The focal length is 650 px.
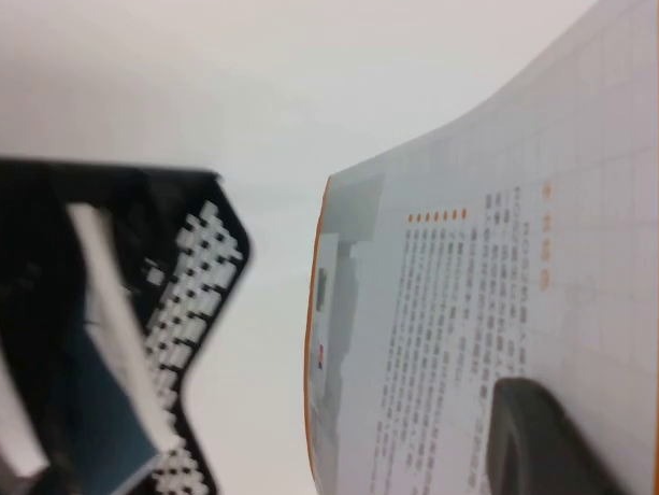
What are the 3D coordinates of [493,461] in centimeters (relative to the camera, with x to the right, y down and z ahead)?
(2.8, 3.6, 11.0)

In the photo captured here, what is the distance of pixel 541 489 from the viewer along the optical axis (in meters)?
0.075

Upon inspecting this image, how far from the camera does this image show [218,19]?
1.548ft

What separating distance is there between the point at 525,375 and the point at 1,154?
449mm

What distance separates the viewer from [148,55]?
1.538 feet

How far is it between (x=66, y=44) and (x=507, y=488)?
16.35 inches

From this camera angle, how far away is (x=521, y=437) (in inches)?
3.49

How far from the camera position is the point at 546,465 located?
0.265ft

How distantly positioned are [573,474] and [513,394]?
23 millimetres

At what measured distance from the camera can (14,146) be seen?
0.470m

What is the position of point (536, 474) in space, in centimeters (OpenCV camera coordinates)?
(2.5, 2.7, 7.9)

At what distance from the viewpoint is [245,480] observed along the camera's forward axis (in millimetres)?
804

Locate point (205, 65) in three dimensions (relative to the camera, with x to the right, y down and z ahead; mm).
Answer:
(-95, -140, 500)

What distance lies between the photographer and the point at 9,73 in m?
0.419

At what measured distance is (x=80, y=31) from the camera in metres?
0.422
